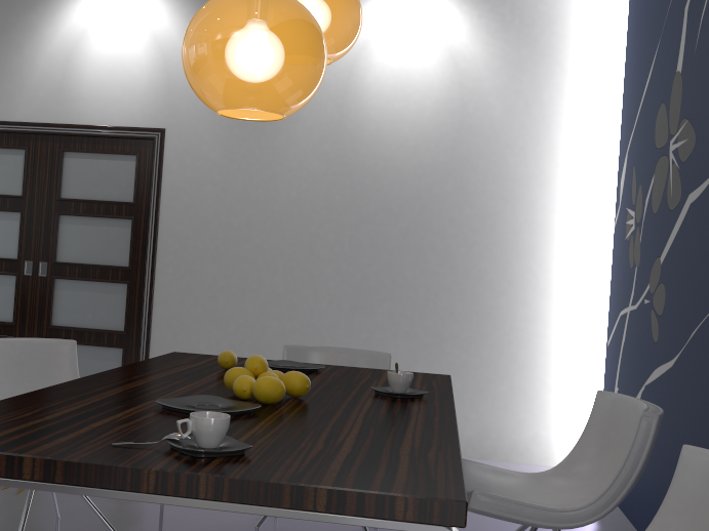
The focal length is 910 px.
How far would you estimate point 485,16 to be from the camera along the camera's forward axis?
6025 mm

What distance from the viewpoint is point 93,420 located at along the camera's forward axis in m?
2.03

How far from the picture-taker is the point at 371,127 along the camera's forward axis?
6082 mm

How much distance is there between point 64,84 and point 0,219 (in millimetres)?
1065

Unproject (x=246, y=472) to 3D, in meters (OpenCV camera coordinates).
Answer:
(-0.20, 0.38, 1.65)

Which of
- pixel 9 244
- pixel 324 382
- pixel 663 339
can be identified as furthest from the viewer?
pixel 9 244

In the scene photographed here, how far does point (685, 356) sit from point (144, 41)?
13.7ft

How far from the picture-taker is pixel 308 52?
212 cm

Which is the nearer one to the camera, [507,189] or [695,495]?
[695,495]

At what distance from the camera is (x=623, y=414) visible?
122 inches

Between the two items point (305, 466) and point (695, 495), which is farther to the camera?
point (695, 495)

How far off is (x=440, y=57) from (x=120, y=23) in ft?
7.31

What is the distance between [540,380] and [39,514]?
10.8 ft

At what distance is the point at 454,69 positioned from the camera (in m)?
6.04

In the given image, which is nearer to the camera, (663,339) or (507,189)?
(663,339)

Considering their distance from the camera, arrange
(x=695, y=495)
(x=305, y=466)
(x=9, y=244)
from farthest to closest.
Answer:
(x=9, y=244), (x=695, y=495), (x=305, y=466)

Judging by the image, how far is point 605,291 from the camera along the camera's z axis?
5930mm

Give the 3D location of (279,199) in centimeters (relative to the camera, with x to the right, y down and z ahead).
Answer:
(-51, -45, 613)

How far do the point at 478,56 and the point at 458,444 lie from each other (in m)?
4.35

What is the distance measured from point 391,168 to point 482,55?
3.10 ft

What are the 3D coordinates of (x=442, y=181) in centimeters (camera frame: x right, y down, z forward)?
(58, -55, 603)

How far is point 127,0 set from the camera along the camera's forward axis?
246 inches

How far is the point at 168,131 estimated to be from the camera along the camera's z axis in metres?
6.20
